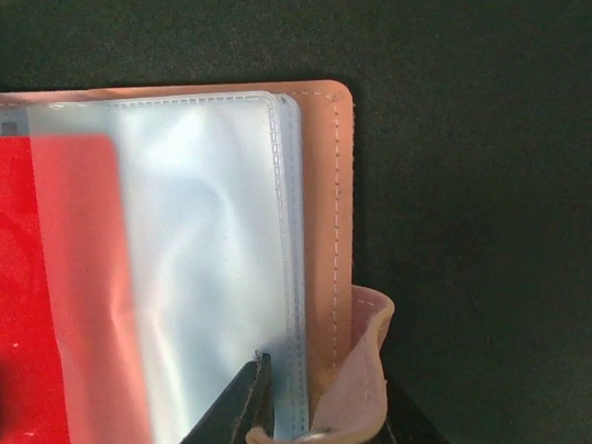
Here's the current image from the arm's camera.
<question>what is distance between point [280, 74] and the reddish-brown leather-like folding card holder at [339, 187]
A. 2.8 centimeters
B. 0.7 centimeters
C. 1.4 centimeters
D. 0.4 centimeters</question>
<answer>A. 2.8 centimeters</answer>
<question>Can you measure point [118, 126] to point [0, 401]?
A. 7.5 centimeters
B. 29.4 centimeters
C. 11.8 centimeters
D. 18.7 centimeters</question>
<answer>A. 7.5 centimeters</answer>
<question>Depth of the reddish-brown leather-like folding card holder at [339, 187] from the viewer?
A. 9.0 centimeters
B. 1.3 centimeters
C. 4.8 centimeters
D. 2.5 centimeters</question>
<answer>A. 9.0 centimeters</answer>
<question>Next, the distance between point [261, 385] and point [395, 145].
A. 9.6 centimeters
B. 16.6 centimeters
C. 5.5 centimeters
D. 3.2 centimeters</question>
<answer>C. 5.5 centimeters</answer>
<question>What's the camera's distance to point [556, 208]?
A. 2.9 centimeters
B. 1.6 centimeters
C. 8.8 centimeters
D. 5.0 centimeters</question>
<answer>C. 8.8 centimeters</answer>
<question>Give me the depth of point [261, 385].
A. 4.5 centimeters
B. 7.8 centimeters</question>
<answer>B. 7.8 centimeters</answer>
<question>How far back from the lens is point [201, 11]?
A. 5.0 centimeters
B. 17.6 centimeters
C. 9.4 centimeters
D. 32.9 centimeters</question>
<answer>C. 9.4 centimeters</answer>
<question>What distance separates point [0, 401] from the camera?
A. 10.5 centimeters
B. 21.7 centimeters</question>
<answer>A. 10.5 centimeters</answer>
